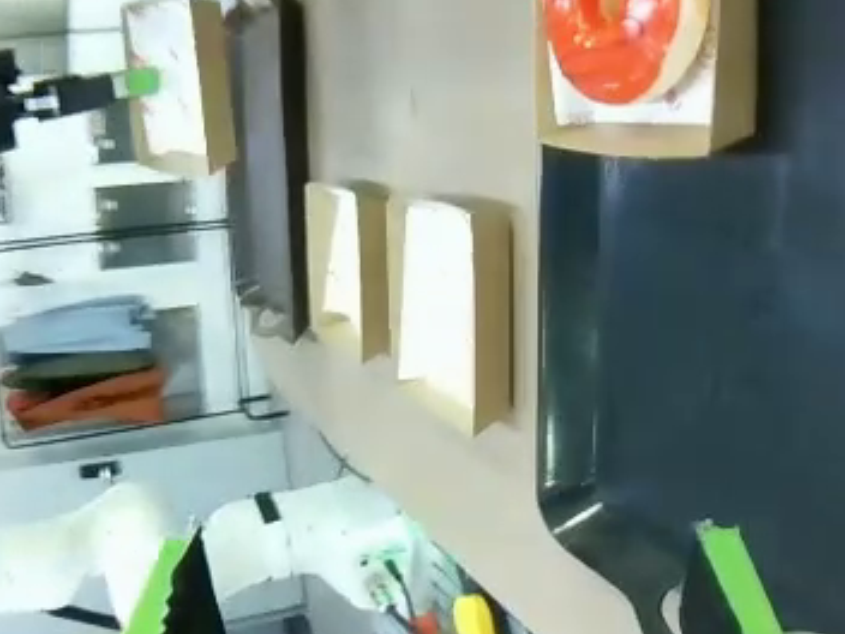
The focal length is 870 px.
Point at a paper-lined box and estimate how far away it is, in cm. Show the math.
Position in the image: (452, 248)
Endpoints: (449, 202), (452, 423)
Apparent size = sqrt((452 - 449)^2 + (423 - 202)^2) = 221 px
Real size ≈ 15.4 cm
Distance = focal length * real size / apparent size = 870 * 15.4 / 221 = 60.6 cm
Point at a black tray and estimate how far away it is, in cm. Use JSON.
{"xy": [807, 332], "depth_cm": 32.1}
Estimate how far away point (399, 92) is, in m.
0.66
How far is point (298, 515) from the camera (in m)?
1.09
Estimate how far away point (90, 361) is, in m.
4.44
